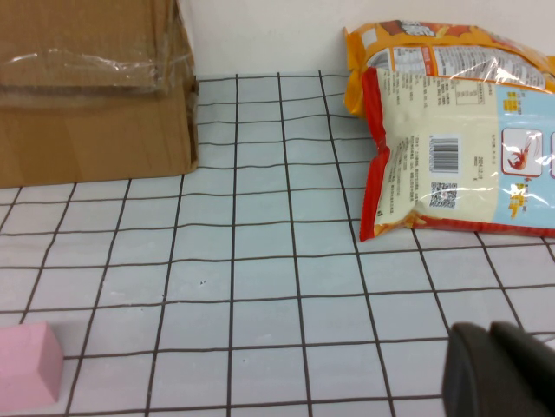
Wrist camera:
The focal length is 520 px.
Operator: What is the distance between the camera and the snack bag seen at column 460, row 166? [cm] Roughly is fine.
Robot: Approximately 40 cm.
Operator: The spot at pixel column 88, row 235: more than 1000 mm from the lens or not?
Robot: nope
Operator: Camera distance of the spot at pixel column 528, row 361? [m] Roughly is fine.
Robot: I'd estimate 0.10 m.
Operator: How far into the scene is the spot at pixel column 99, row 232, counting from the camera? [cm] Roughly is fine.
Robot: Approximately 44 cm.
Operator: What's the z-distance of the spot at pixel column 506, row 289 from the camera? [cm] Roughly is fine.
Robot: I'd say 39 cm.
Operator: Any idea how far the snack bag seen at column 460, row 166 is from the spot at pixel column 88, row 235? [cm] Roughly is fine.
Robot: I'd say 30 cm.
